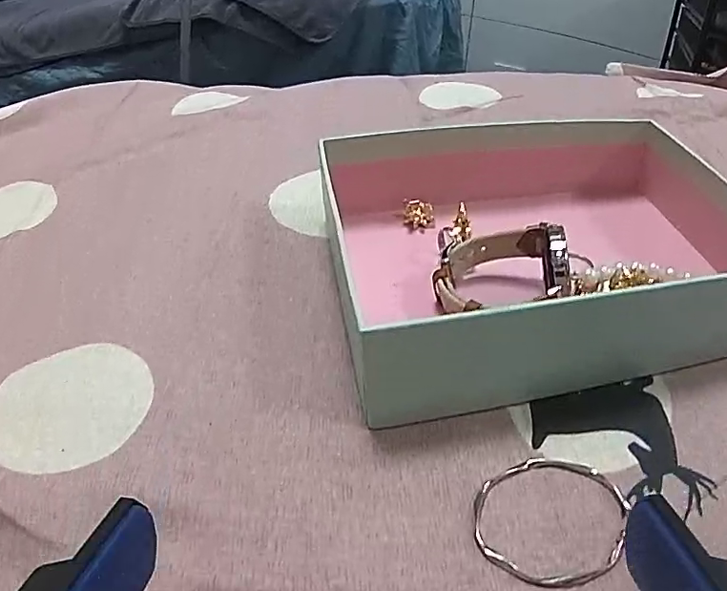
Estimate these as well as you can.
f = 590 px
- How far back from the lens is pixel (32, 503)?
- About 162 mm
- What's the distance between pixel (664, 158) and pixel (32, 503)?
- About 349 mm
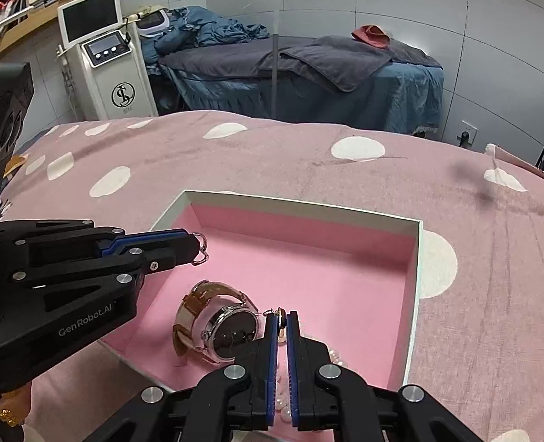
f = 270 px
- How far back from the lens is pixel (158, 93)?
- About 1523 mm
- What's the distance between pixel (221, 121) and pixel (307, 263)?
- About 322 mm
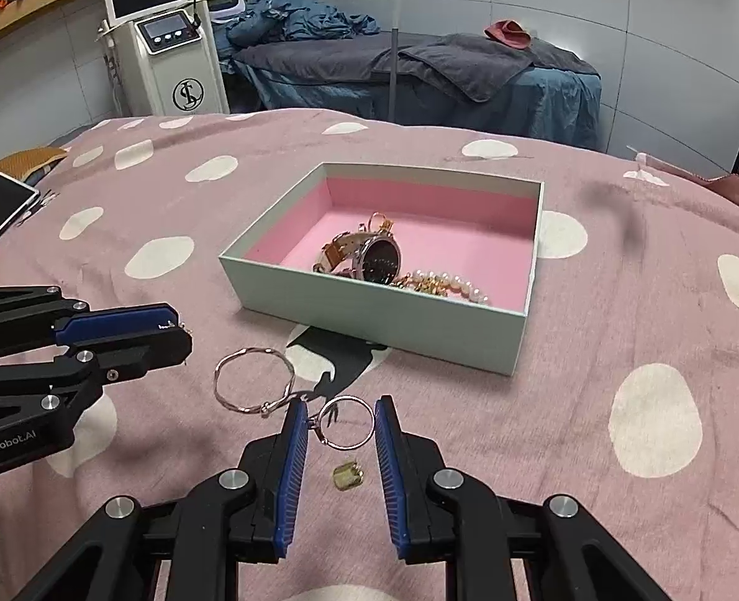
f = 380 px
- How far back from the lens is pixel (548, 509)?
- About 66 mm
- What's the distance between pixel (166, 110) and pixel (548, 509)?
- About 1600 mm
